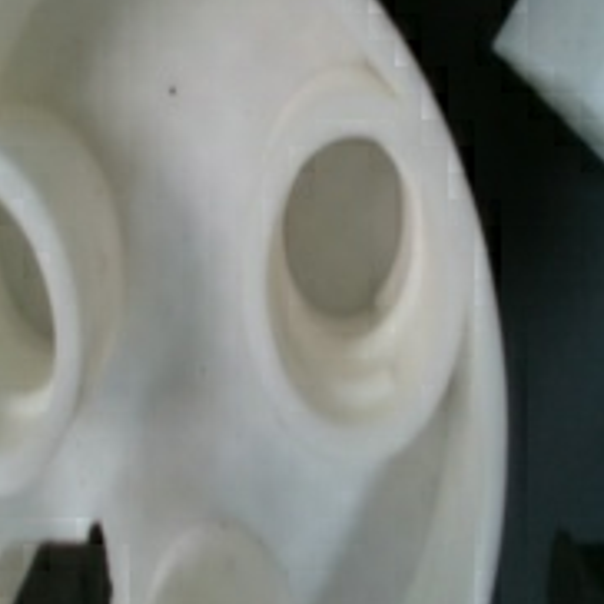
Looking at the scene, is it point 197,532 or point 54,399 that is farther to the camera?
point 197,532

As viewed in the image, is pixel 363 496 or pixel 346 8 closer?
pixel 346 8

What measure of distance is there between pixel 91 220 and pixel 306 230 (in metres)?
0.04

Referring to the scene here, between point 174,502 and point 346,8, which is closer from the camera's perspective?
point 346,8

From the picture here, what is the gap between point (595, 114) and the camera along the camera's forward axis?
7.0 cm

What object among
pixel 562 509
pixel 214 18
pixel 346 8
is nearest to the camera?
pixel 346 8

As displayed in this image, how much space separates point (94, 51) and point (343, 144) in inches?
1.86

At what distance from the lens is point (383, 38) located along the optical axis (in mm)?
73

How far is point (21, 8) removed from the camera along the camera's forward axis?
8.8 centimetres

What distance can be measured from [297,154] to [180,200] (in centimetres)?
3.4

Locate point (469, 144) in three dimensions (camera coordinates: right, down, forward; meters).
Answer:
(0.032, -0.017, 0.101)

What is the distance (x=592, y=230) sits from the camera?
4.08 inches

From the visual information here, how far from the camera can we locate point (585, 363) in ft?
0.36

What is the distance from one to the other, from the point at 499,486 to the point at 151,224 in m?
0.07

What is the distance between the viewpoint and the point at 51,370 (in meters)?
0.10

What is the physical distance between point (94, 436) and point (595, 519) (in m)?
0.11

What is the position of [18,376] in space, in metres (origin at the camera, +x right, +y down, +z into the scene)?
(-0.052, 0.008, 0.095)

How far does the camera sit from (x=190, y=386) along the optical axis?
0.346ft

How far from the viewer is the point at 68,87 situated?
0.320ft

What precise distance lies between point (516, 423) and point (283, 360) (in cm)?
5.8

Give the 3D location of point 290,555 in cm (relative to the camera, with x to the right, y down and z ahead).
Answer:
(-0.2, 3.0, 10.9)

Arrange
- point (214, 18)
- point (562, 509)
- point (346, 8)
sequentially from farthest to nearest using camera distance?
1. point (562, 509)
2. point (214, 18)
3. point (346, 8)

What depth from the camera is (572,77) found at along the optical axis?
7.2 centimetres
